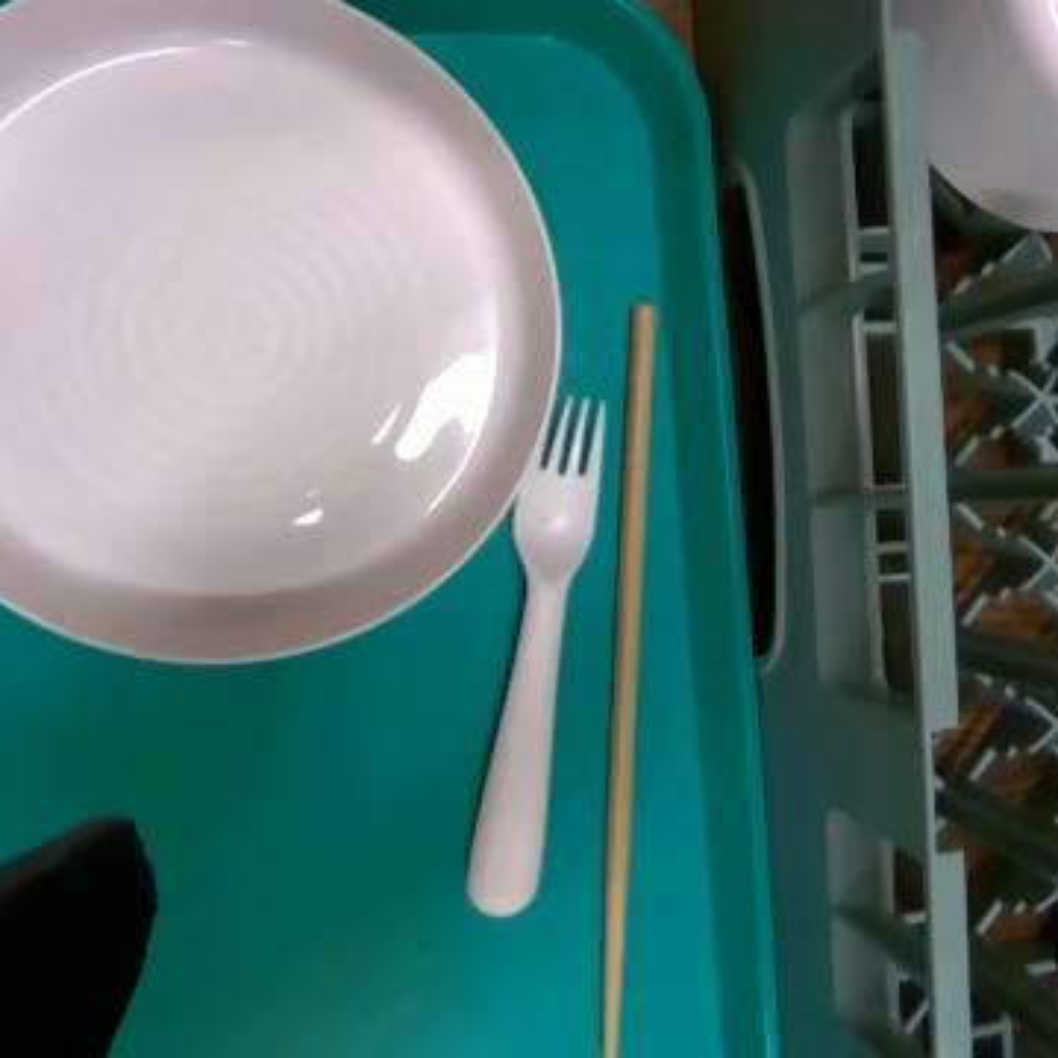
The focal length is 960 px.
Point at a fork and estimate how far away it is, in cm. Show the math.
Location: (556, 509)
Opposite edges: (493, 915), (573, 401)
Size in the image = √((573 - 493)² + (915 - 401)²) = 520 px
True size ≈ 15.9 cm
Depth = focal length · true size / size in the image = 960 · 15.9 / 520 = 29.4 cm
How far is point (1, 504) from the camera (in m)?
0.256
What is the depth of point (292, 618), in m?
0.269
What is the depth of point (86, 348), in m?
0.263
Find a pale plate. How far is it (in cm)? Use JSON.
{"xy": [189, 289], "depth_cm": 26.9}
